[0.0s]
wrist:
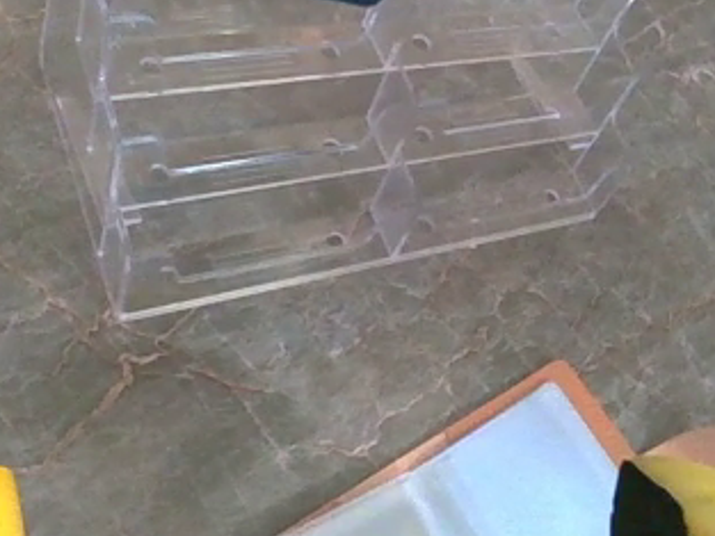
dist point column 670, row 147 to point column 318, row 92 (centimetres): 18.6
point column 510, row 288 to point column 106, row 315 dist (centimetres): 14.6
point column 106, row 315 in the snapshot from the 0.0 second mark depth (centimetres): 27.1
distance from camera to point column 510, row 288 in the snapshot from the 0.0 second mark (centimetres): 33.4
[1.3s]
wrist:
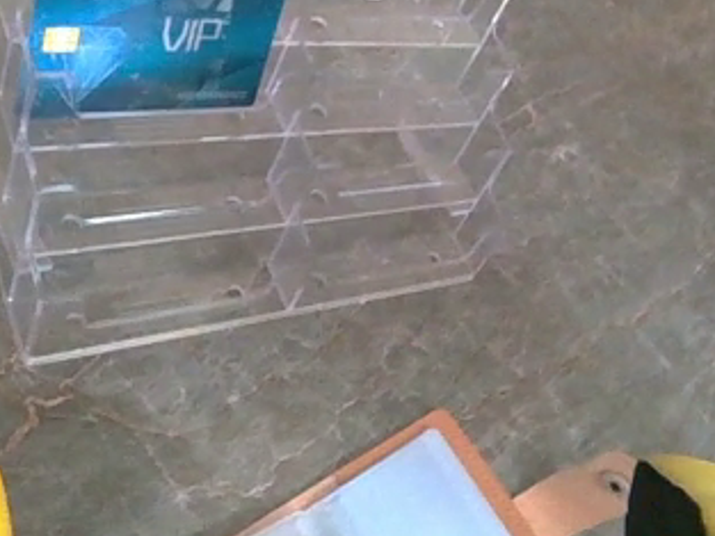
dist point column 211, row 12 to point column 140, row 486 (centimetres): 15.0
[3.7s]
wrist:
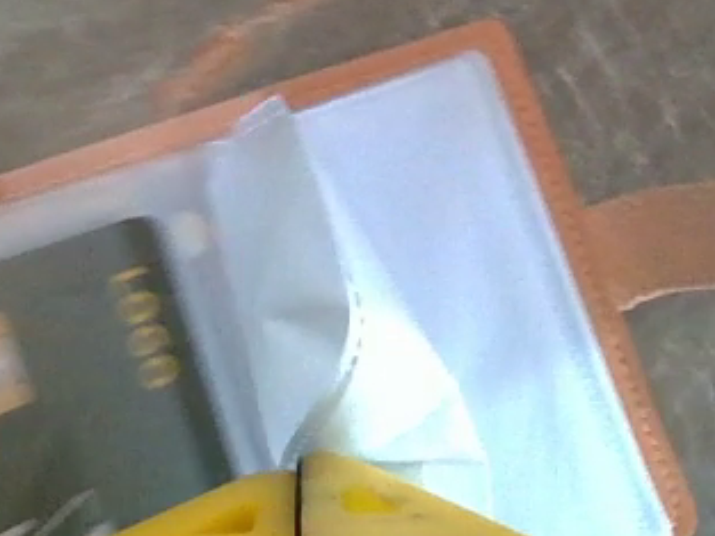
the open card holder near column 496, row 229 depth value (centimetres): 16.0
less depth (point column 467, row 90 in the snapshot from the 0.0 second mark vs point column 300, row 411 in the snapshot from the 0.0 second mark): point column 300, row 411 in the snapshot from the 0.0 second mark
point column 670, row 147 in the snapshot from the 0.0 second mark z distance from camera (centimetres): 40.4
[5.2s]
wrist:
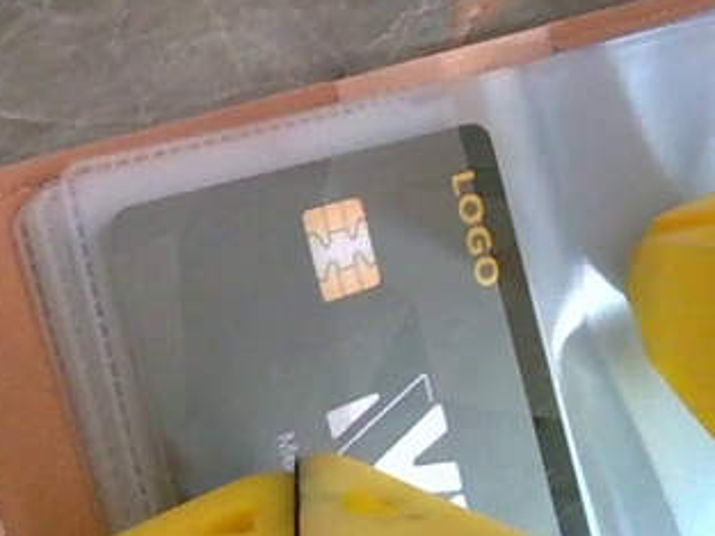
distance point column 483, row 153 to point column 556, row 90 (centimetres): 2.2
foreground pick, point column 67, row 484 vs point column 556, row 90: point column 67, row 484
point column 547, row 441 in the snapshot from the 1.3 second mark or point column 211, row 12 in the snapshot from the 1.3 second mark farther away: point column 547, row 441 in the snapshot from the 1.3 second mark
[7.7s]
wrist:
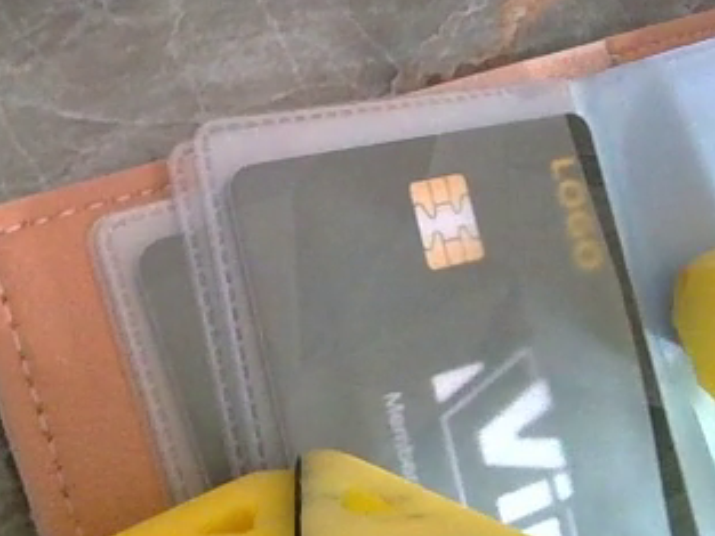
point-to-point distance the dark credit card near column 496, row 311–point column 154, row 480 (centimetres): 4.6
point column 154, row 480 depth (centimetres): 9.7
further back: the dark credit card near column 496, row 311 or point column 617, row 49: point column 617, row 49
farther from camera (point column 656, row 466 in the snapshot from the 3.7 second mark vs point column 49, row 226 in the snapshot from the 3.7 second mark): point column 656, row 466 in the snapshot from the 3.7 second mark
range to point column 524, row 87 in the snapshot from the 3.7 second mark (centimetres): 17.3
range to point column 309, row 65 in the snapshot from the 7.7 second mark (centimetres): 11.7
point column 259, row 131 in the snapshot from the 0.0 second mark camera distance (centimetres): 30.1
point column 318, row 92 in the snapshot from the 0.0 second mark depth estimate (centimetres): 29.7
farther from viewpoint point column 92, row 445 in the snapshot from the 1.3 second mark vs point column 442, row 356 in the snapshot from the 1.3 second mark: point column 442, row 356 in the snapshot from the 1.3 second mark
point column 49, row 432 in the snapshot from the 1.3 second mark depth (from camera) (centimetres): 27.2
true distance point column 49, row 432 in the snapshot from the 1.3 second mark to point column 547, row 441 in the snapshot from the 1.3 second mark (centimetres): 19.5
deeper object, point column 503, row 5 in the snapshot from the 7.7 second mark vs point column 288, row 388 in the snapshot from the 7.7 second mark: point column 503, row 5 in the snapshot from the 7.7 second mark
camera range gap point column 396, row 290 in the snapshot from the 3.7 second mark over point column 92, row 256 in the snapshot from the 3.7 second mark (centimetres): 3.3
